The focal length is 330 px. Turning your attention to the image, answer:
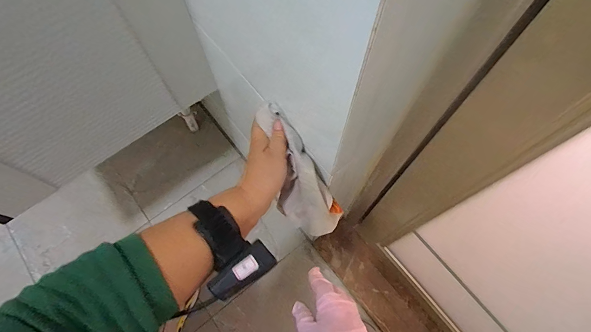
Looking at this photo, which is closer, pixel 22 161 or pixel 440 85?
pixel 440 85

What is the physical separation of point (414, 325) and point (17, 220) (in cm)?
100.3

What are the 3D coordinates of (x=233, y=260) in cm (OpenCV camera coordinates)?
(-6.4, 9.7, 34.1)

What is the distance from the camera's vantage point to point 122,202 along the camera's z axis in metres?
0.867

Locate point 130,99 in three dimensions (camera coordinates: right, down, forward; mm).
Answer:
(-275, -110, 552)

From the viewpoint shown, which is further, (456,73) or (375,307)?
(375,307)

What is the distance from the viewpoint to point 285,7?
57.1 cm

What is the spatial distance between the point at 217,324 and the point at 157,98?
21.47 inches

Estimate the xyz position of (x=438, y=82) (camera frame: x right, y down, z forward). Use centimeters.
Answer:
(13.5, -7.8, 31.1)

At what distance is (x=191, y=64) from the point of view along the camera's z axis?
0.581 m

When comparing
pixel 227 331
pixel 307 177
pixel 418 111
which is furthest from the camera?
pixel 227 331

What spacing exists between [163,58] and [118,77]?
7.5 centimetres

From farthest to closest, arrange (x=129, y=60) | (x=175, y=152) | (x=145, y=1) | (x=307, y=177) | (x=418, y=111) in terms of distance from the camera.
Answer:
(x=175, y=152), (x=129, y=60), (x=145, y=1), (x=307, y=177), (x=418, y=111)

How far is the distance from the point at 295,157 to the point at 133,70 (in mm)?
314

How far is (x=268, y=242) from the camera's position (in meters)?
0.876

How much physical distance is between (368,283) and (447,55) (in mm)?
662

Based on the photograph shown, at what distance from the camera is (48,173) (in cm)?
53.3

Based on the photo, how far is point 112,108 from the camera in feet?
1.773

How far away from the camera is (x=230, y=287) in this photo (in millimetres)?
333

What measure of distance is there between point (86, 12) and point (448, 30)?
41.3 cm

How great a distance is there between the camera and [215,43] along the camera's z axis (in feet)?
1.883

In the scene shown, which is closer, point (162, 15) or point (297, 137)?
point (297, 137)

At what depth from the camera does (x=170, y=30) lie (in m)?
0.515
